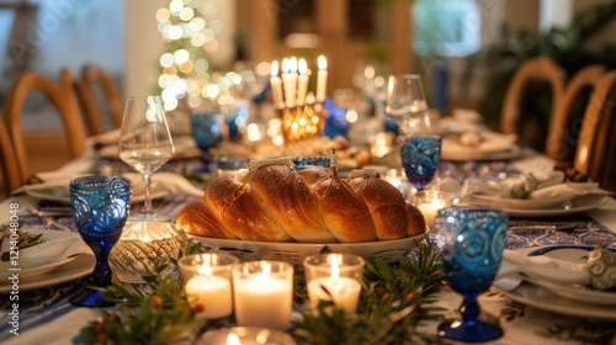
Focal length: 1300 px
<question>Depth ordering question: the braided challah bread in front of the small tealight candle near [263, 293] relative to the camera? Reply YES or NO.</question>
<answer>NO</answer>
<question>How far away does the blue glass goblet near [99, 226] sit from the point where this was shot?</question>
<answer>Roughly 1.6 m from the viewpoint.</answer>
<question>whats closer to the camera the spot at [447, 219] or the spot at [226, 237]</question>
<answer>Closer: the spot at [447, 219]</answer>
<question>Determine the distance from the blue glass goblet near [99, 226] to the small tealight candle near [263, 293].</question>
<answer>That's roughly 0.3 m.</answer>
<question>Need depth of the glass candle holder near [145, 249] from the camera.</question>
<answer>Maybe 1.6 m.</answer>
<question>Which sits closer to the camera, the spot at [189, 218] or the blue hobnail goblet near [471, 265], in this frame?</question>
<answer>That's the blue hobnail goblet near [471, 265].</answer>
